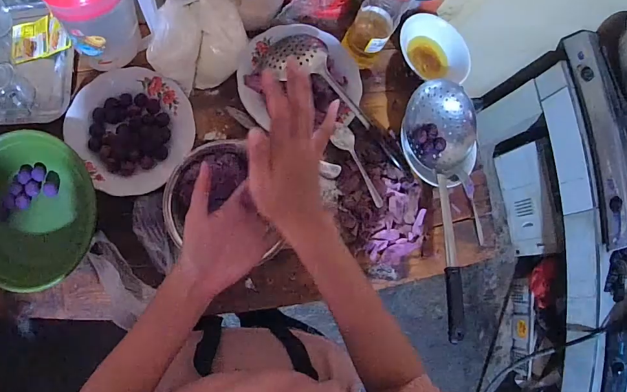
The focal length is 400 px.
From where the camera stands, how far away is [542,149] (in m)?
1.385

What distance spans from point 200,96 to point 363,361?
48.5cm

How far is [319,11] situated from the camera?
663mm

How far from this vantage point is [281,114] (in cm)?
36.5

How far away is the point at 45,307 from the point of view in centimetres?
50.3

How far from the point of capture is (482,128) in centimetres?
168.1

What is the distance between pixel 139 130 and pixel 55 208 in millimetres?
186

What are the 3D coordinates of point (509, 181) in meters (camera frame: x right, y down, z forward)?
(0.889, -0.024, 1.636)

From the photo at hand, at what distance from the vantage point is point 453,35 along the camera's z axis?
722 millimetres

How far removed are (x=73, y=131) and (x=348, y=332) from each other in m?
0.499

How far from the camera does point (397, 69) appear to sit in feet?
2.377

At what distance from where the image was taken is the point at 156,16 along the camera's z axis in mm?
469

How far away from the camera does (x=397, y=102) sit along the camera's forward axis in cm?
72.5

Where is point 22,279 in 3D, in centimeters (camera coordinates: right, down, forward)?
(-41.5, 14.6, 46.8)

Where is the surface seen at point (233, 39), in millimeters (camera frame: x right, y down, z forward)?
(-116, -238, 566)

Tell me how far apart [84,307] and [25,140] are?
0.930 feet
